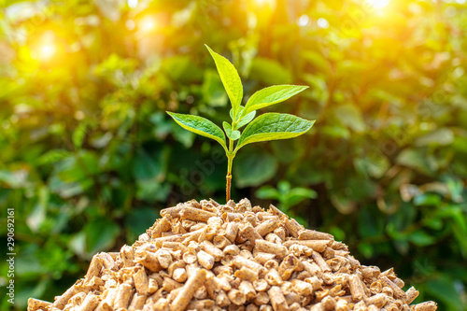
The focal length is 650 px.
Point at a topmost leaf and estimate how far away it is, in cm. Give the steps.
Pixel: (229, 79)
Edges: (207, 46), (236, 113)
Apparent span = √((236 - 207)² + (113 - 46)²) = 73 px
Physical span ≈ 3.4 cm
Depth = focal length · physical span / apparent span = 650 · 3.4 / 73 = 30.3 cm
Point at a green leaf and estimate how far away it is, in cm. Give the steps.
Pixel: (274, 128)
Edges: (240, 136), (314, 120)
Apparent span = √((314 - 240)² + (136 - 120)²) = 76 px
Physical span ≈ 3.4 cm
Depth = focal length · physical span / apparent span = 650 · 3.4 / 76 = 29.1 cm
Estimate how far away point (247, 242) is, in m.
0.286
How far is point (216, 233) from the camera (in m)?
0.281
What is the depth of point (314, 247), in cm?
29.0
